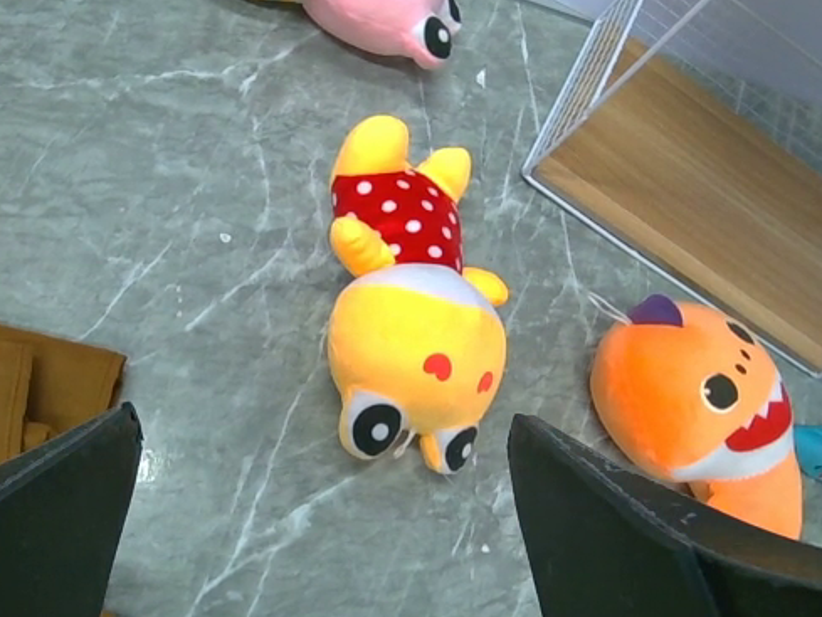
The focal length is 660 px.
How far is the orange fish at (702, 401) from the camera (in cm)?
40.1
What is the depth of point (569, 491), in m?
0.107
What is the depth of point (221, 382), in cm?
39.3
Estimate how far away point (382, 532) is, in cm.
39.8
